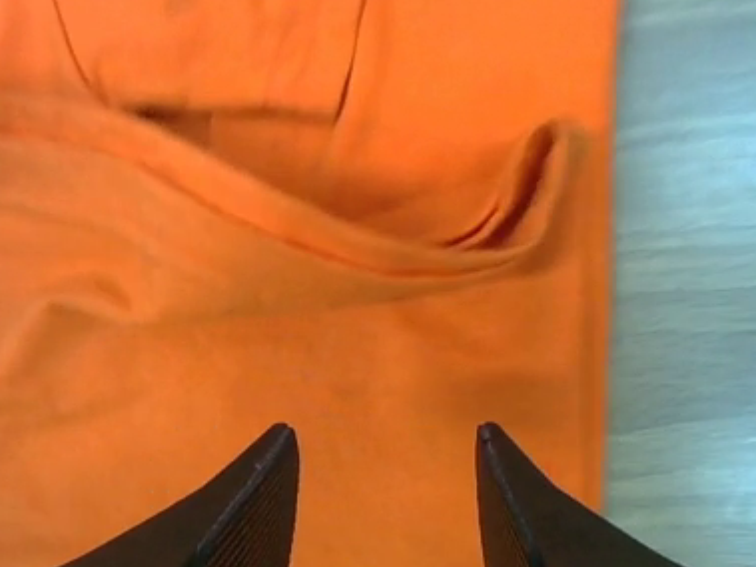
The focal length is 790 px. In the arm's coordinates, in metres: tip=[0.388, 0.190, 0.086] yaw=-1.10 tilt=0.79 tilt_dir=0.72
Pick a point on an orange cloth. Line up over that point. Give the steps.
Orange cloth: at (92, 294)
Going straight down, the gripper lands at: (444, 389)
Error right in the image ≈ -0.092 m
Error up in the image ≈ 0.025 m
Image right, in the arm's axes = (cos(yaw), sin(yaw)) = (cos(-1.10), sin(-1.10)) = (0.454, -0.891)
Image up, in the arm's axes = (-sin(yaw), cos(yaw)) = (0.891, 0.454)
Move = error right × image right + error up × image up = -0.092 × (0.454, -0.891) + 0.025 × (0.891, 0.454) = (-0.019, 0.093) m
New position = tip + move = (0.388, 0.190) + (-0.019, 0.093) = (0.369, 0.283) m
Length of the move = √((-0.019)² + 0.093²) = 0.095 m
Lined up before moving (within 0.02 m)? 0.095 ≥ 0.02, so no
